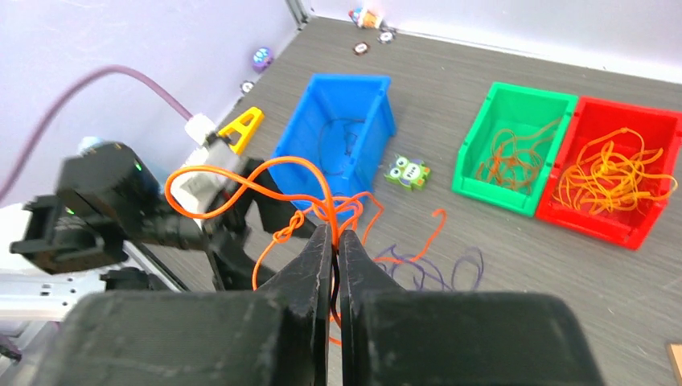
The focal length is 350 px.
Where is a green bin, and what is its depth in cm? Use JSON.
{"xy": [482, 189], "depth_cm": 51.4}
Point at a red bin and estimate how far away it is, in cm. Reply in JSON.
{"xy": [596, 226], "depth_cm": 44.4}
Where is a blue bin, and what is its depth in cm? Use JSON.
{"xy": [378, 121], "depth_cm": 59.0}
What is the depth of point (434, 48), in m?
0.74
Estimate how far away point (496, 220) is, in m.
0.53
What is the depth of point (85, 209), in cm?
31.0
